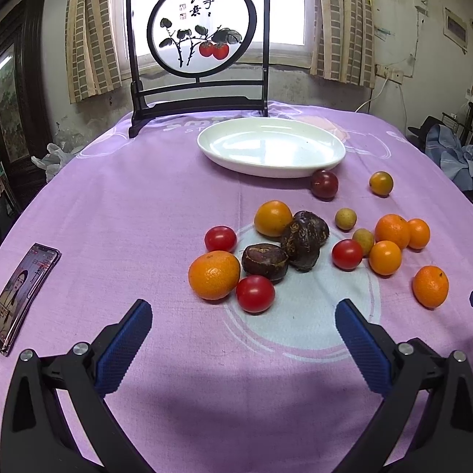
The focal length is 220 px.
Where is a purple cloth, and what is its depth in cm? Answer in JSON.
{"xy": [223, 390], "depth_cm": 13.2}
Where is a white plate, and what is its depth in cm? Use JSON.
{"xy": [283, 148], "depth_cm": 38.2}
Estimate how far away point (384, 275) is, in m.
0.197
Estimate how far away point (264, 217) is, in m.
0.223
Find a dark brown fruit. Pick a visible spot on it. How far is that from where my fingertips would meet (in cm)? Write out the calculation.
Where the fingertips would meet: pixel (242, 297), depth ≈ 13.1 cm
Dark brown fruit: pixel (267, 260), depth ≈ 18.4 cm
Ahead = object depth − fingertip depth = 18.4 − 13.1 = 5.3 cm
Right of the fingertips ≈ 2.1 cm
Down from the fingertips ≈ -1.8 cm
Total distance = √(ahead² + right² + down²) = √(5.3² + 2.1² + (-1.8)²) = 6.0 cm
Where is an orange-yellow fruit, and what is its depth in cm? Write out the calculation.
Location: (214, 273)
Opposite edges: (195, 293), (233, 255)
Span in the image = √((233 − 195)² + (293 − 255)²) = 54 px
Actual span ≈ 4.3 cm
Distance = focal length × actual span / span in the image = 220 × 4.3 / 54 = 17.5 cm
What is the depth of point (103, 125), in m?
1.042
